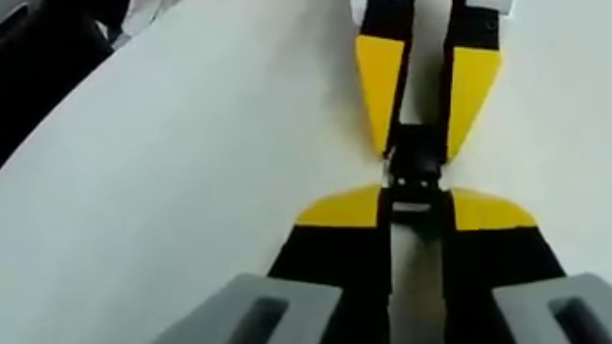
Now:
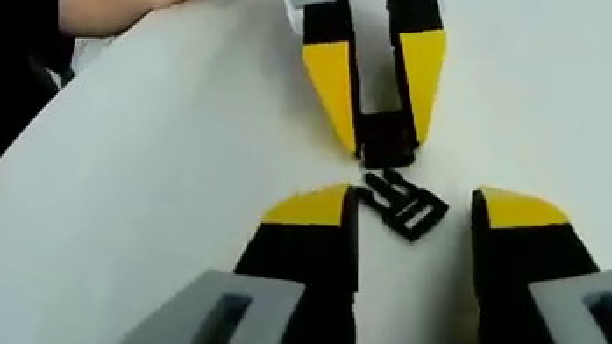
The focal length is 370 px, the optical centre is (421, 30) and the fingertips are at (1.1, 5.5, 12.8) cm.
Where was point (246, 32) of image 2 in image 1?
[310, 8]
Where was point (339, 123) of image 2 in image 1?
[376, 123]
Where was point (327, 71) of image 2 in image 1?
[376, 68]
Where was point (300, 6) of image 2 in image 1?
out of view
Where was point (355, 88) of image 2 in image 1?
[399, 90]
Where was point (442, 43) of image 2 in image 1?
[496, 64]
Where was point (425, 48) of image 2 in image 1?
[476, 66]
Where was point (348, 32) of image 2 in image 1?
[406, 33]
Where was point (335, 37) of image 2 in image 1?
[393, 35]
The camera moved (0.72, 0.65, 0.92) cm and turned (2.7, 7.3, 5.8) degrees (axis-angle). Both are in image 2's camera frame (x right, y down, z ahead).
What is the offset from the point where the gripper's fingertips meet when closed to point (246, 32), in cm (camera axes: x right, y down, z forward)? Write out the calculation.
In image 1: (310, 8)
Lens distortion: too large to triangulate
Estimated depth ≈ 25.5 cm
Right of the camera ≈ -13.1 cm
Down from the camera ≈ 0.1 cm
From the fingertips = (right, down, depth) - fingertips = (-13.1, 0.1, 25.5) - (1.1, 5.5, 12.8) = (-14.2, -5.4, 12.7) cm
Between the fingers? no
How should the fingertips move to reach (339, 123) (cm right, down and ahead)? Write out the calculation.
In image 1: (376, 123)
Lens distortion: too large to triangulate
Estimated depth ≈ 15.4 cm
Right of the camera ≈ -3.5 cm
Down from the camera ≈ 4.0 cm
From the fingertips = (right, down, depth) - fingertips = (-3.5, 4.0, 15.4) - (1.1, 5.5, 12.8) = (-4.6, -1.5, 2.6) cm
Between the fingers? no
